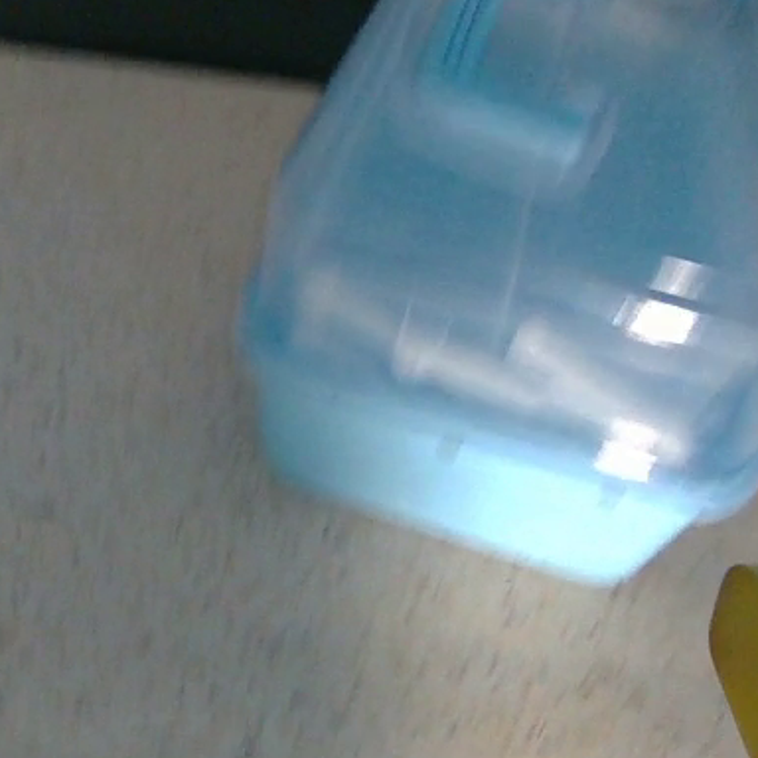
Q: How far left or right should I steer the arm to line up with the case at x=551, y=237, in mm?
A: right 63 mm
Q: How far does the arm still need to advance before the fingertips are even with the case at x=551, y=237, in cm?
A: 13.4 cm
